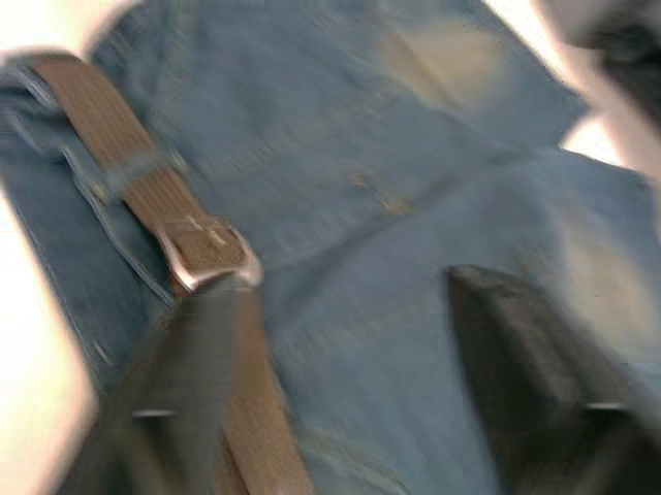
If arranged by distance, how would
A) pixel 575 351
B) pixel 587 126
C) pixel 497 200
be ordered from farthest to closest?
pixel 587 126
pixel 497 200
pixel 575 351

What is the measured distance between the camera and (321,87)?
0.972 feet

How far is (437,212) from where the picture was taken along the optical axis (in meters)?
0.272

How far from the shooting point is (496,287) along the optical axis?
78 mm

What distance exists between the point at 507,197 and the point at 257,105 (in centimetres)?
18.6

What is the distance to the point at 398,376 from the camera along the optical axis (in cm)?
23.0

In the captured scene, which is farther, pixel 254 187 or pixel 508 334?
pixel 254 187

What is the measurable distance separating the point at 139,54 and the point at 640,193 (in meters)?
0.444

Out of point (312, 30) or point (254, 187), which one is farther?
point (312, 30)

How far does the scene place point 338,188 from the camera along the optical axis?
0.850 ft

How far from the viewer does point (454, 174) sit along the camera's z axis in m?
0.296

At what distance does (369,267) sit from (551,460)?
7.25 inches

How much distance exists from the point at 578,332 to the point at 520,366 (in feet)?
0.040

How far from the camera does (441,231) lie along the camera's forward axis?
0.268m

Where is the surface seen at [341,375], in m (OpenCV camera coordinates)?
(0.006, 0.070, 0.215)

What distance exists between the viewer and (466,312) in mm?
84

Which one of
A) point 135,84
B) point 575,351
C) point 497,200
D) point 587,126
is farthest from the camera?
point 587,126

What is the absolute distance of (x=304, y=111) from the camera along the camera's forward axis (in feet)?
0.917

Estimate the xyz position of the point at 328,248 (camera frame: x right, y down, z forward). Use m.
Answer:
(-0.001, 0.002, 0.239)

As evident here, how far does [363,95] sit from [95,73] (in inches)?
7.03

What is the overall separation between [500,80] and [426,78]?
9.5cm

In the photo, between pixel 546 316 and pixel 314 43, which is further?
pixel 314 43

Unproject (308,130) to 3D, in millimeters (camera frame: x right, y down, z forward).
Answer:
(-15, -76, 273)
